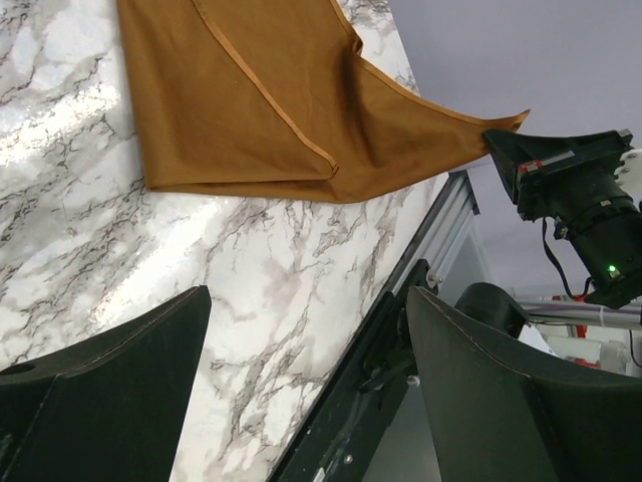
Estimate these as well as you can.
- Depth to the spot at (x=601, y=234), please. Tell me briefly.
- Roughly 32.2 cm from the viewpoint.
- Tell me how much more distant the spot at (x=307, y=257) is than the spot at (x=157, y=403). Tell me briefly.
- It's 30.4 cm deeper.
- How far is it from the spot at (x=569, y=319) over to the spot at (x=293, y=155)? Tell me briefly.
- About 63.0 cm apart.
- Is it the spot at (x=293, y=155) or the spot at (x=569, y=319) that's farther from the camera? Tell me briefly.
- My answer is the spot at (x=569, y=319).
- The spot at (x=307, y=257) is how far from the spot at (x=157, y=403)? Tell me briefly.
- It comes to 30.7 cm.
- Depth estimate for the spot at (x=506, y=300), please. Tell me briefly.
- 44.3 cm.
